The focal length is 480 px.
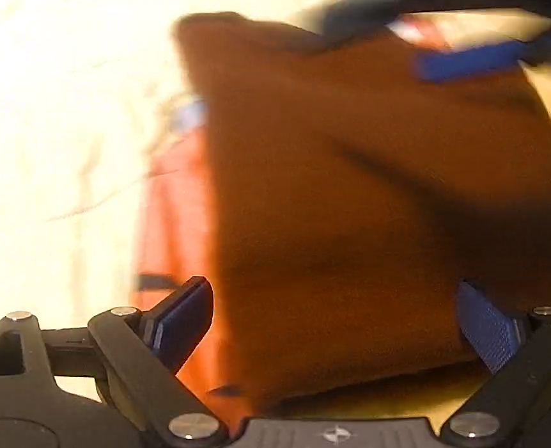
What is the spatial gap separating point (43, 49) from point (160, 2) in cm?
12.8

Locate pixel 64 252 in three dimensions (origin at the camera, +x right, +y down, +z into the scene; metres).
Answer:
(-0.094, 0.014, 0.200)

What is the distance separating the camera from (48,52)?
1.044 ft

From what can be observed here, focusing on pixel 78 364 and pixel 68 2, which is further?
pixel 68 2

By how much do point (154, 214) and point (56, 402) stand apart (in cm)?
15.8

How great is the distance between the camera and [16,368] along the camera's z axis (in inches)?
3.40

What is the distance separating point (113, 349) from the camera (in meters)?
0.088

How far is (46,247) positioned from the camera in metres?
0.200

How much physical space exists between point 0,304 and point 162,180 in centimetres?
10.2

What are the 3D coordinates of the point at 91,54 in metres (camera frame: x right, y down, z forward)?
(-0.140, -0.120, 0.321)

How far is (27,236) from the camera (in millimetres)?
202

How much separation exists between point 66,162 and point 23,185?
0.091ft

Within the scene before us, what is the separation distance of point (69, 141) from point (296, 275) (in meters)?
0.157

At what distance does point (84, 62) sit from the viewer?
0.312 metres

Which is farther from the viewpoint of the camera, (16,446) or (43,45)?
(43,45)

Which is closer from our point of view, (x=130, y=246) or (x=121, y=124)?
(x=130, y=246)

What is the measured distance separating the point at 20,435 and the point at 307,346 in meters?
0.114

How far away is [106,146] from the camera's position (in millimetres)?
250

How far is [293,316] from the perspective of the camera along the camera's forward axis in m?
0.170

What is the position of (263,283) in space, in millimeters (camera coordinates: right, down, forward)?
(-5, 22, 179)

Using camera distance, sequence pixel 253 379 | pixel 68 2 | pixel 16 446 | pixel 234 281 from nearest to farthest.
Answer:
1. pixel 16 446
2. pixel 253 379
3. pixel 234 281
4. pixel 68 2

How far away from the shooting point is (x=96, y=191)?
22.8cm

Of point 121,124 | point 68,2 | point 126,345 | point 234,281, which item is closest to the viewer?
point 126,345
